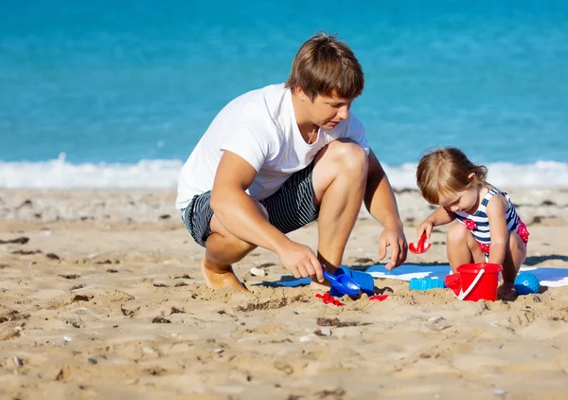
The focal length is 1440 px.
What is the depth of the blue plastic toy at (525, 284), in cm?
757.4
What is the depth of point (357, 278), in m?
7.316
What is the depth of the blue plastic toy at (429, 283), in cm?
762.9
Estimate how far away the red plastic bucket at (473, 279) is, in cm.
660.5
